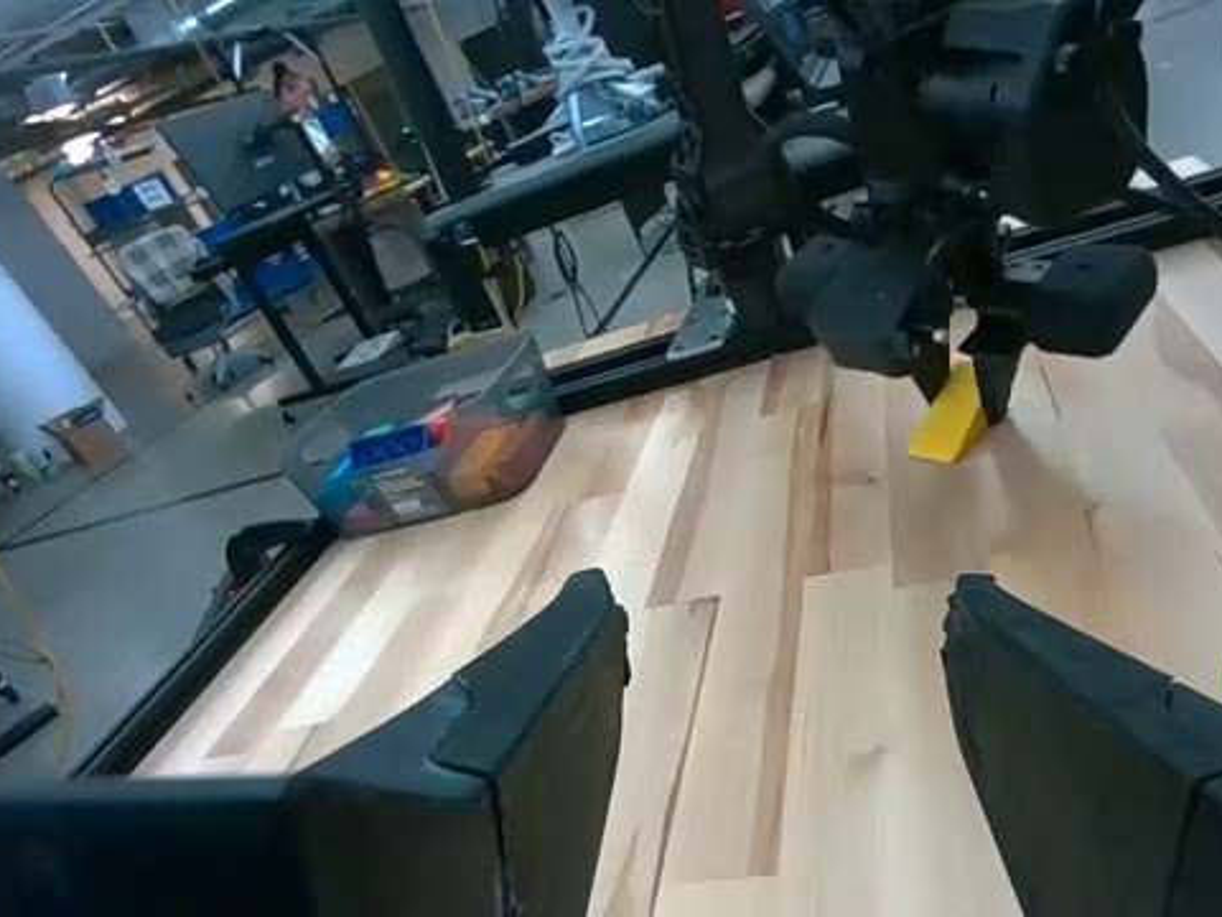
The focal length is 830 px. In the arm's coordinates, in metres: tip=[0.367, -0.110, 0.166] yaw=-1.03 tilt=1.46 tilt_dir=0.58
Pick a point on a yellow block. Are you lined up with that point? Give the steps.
Yellow block: pixel (945, 436)
Spot straight below the gripper: below the picture
Gap right in the picture ~ 0.071 m
Gap up in the picture ~ 0.319 m
Picture right, in the arm's axes = (cos(yaw), sin(yaw)) = (cos(-1.03), sin(-1.03)) = (0.515, -0.857)
Picture up, in the arm's axes = (-sin(yaw), cos(yaw)) = (0.857, 0.515)
Move = gap right * picture right + gap up * picture up = 0.071 * (0.515, -0.857) + 0.319 * (0.857, 0.515) = (0.310, 0.103) m
Target = tip + move = (0.367, -0.110) + (0.310, 0.103) = (0.677, -0.007) m
Length of the move = sqrt(0.310**2 + 0.103**2) = 0.327 m
Lined up (within 0.02 m)? 0.327 >= 0.02, so no
